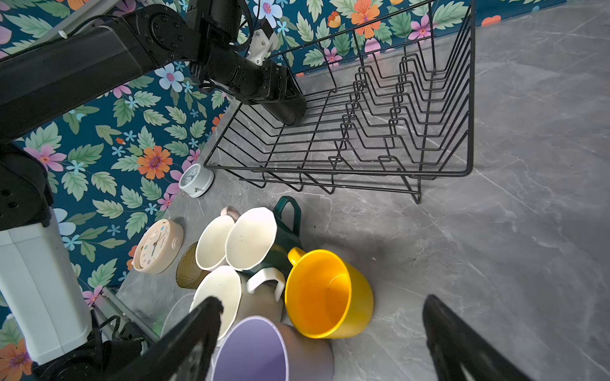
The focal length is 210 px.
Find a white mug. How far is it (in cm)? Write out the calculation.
Location: (210, 251)
Opposite edges: (207, 270), (224, 208)
Apparent size = sqrt((224 - 207)^2 + (270 - 208)^2) = 64 px
Actual size ≈ 10.1 cm
Depth = focal length * actual size / apparent size = 210 * 10.1 / 64 = 33.1 cm
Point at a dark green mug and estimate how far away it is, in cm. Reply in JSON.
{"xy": [261, 240], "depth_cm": 34.0}
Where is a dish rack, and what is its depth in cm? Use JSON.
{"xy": [382, 134], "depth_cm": 41.7}
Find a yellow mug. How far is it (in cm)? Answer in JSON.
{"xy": [329, 292], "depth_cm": 31.0}
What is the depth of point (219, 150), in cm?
68.5
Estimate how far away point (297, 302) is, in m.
0.251
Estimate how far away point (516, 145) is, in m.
0.301
